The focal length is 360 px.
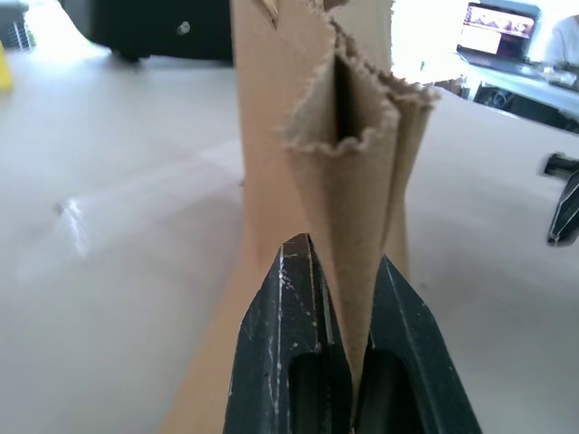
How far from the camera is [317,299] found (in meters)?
0.065

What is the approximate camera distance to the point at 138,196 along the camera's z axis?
0.269 meters

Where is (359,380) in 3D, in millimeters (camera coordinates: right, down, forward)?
(12, 28, 61)

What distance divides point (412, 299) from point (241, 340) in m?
0.033

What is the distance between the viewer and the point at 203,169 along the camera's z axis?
0.318 meters

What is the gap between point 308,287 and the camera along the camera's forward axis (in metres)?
0.067

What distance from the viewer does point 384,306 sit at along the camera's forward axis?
6.6cm

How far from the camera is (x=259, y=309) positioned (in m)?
0.065

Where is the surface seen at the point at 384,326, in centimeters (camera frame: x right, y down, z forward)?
(1.7, 1.9, 6.2)

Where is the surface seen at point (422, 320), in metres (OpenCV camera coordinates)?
(0.025, 0.019, 0.065)

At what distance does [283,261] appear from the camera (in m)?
0.073

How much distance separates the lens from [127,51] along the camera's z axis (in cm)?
49.8

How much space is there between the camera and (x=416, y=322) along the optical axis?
64mm

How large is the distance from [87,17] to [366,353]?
55.6cm
